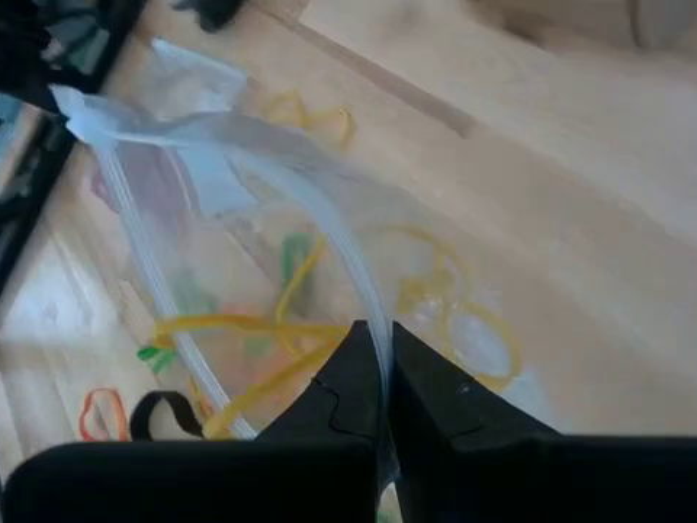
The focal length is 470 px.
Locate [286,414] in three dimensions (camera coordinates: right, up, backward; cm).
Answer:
(-0.8, -2.1, -6.3)

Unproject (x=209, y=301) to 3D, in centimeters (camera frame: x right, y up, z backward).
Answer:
(-9.4, -2.7, -31.5)

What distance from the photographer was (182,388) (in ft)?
1.12

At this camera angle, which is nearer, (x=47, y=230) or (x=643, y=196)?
(x=643, y=196)

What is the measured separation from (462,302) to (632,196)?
0.09m

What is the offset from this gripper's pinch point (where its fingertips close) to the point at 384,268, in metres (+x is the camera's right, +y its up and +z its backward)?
(0.011, 0.015, -0.146)

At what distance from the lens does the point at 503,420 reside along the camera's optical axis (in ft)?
0.21

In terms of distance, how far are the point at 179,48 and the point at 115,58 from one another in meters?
0.12

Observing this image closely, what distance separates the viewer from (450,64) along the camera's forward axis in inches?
10.28

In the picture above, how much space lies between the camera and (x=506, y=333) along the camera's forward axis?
0.22m

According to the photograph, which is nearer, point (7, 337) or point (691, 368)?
point (691, 368)

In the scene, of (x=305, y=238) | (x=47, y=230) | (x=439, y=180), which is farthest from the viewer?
(x=47, y=230)

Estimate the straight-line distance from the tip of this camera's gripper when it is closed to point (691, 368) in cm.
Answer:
14.3

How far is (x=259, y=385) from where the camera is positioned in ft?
0.94

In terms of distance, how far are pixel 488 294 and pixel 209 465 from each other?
209 mm

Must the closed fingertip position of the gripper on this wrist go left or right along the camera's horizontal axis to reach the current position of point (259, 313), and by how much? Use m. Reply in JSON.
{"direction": "left", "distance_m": 0.064}

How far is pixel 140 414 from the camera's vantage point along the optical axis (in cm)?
35.2

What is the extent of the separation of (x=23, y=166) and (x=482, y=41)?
1.732 feet

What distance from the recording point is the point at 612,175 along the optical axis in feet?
0.68

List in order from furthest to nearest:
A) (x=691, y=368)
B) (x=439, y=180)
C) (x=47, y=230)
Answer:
(x=47, y=230)
(x=439, y=180)
(x=691, y=368)

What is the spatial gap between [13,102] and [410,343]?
0.55 metres

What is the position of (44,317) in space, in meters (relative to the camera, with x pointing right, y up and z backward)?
(-0.322, -0.059, -0.486)

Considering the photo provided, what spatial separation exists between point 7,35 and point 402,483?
1.787 ft

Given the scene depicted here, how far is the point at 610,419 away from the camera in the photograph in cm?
19.2

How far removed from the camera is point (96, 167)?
475 millimetres

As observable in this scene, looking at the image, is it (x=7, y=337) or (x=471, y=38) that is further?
(x=7, y=337)

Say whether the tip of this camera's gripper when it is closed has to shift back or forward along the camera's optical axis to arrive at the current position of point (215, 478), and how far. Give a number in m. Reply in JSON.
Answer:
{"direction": "back", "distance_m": 0.075}
